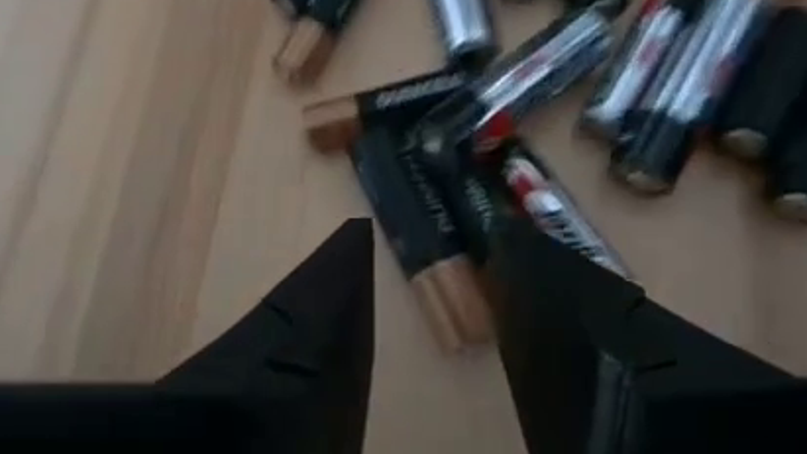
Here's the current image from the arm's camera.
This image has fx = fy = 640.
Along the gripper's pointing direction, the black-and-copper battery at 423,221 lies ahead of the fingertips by 1 in.
